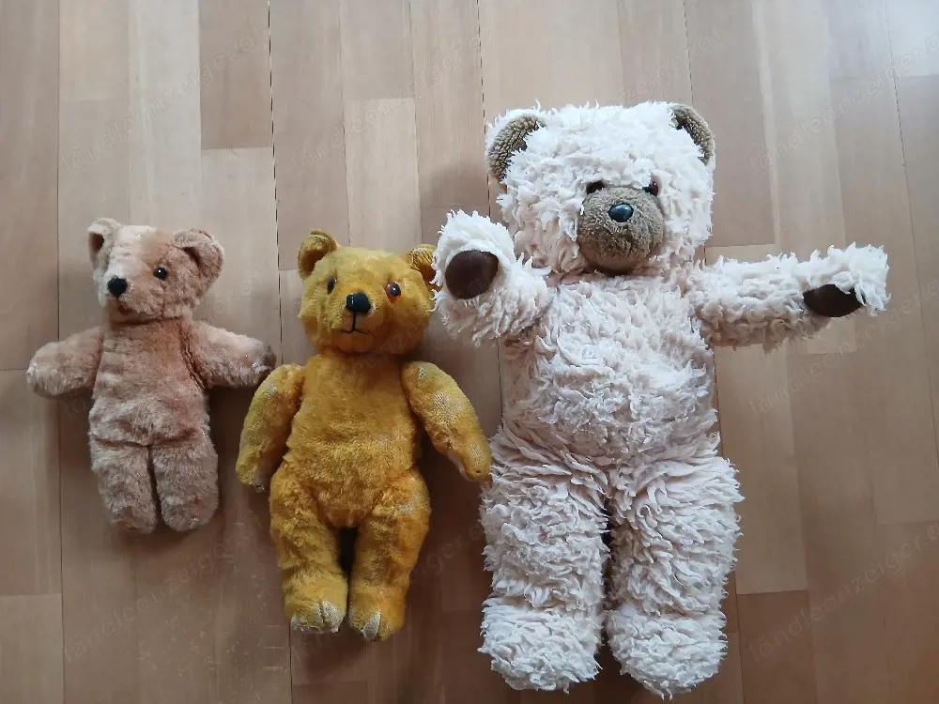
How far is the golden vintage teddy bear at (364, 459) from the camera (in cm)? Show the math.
Edge pixels: (431, 245), (364, 638)
Physical size ≈ 33.3 cm
Size in the image = √((431 − 364)² + (638 − 245)²) = 399 px
Focal length ≈ 710 px
Depth = focal length × physical size ÷ size in the image = 710 × 33.3 ÷ 399 = 59.3 cm
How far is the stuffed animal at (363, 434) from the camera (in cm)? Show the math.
Edge pixels: (422, 245), (368, 640)
Physical size ≈ 33.3 cm
Size in the image = √((422 − 368)² + (640 − 245)²) = 399 px
Depth = focal length × physical size ÷ size in the image = 710 × 33.3 ÷ 399 = 59.3 cm
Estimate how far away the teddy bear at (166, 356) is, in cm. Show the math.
Edge pixels: (220, 244), (109, 516)
Physical size ≈ 25.1 cm
Size in the image = √((220 − 109)² + (516 − 244)²) = 294 px
Depth = focal length × physical size ÷ size in the image = 710 × 25.1 ÷ 294 = 60.6 cm
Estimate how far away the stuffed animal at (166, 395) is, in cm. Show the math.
Edge pixels: (211, 235), (102, 502)
Physical size ≈ 24.7 cm
Size in the image = √((211 − 102)² + (502 − 235)²) = 288 px
Depth = focal length × physical size ÷ size in the image = 710 × 24.7 ÷ 288 = 60.9 cm
